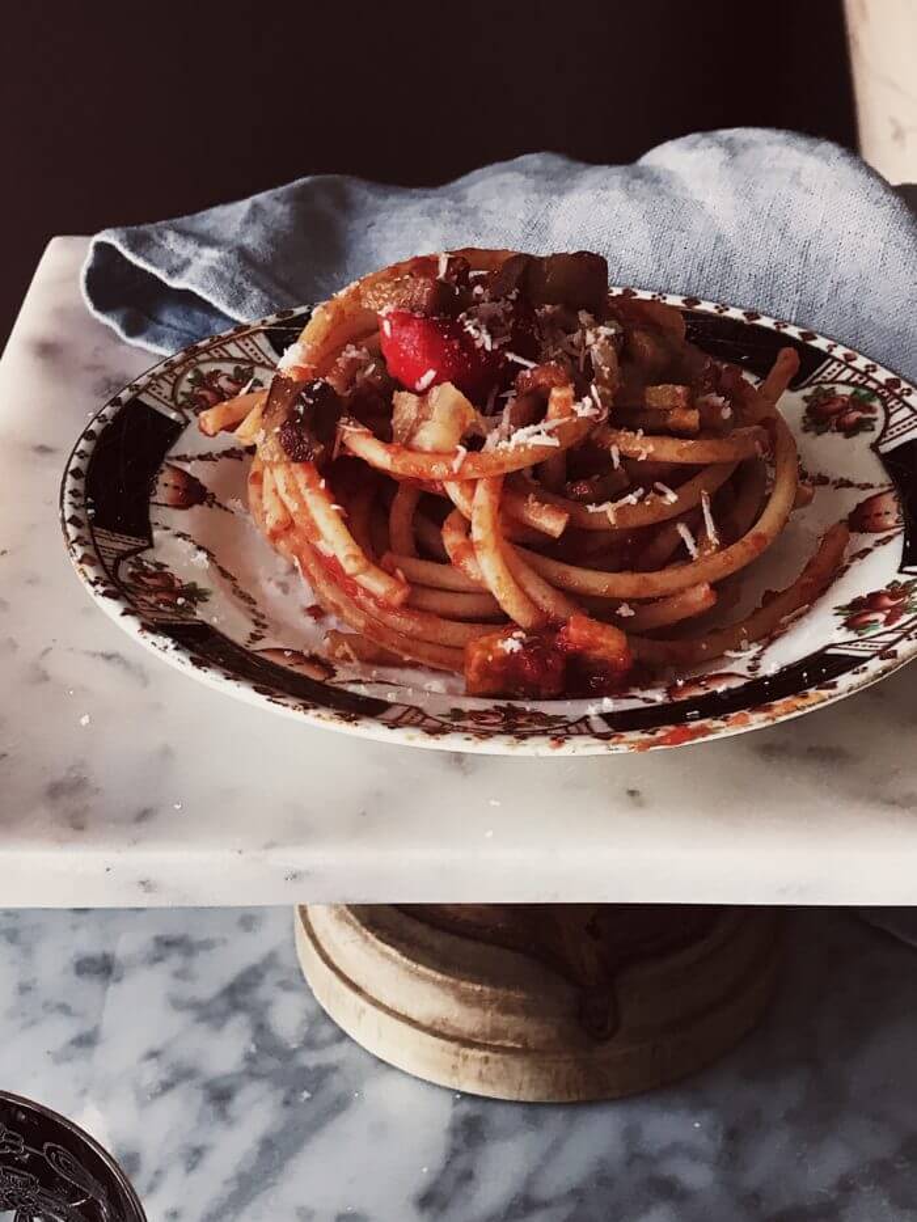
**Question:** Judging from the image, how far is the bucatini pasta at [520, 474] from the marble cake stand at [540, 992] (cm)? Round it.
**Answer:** 15

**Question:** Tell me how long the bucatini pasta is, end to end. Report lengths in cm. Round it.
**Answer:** 14

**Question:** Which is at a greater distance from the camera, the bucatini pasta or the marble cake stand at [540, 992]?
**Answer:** marble cake stand

